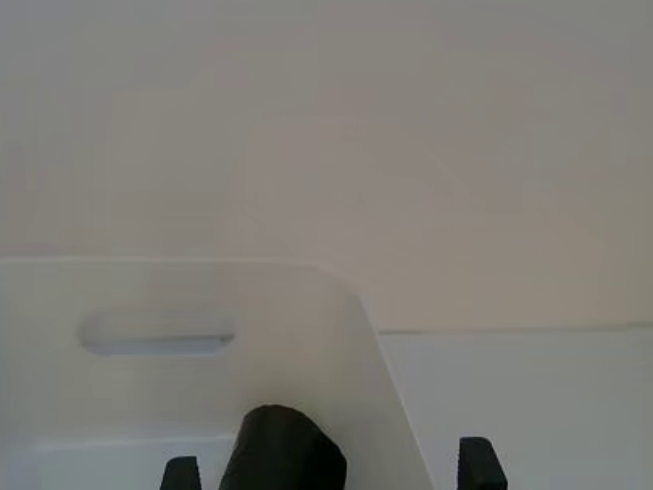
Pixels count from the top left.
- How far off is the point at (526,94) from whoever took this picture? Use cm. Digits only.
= 37.9
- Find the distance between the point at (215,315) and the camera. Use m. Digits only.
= 0.331
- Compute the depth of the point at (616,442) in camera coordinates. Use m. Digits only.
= 0.400
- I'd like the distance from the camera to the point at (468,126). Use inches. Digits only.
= 15.2
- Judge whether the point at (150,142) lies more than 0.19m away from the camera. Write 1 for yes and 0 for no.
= 1
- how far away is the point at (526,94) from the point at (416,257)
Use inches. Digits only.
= 5.0
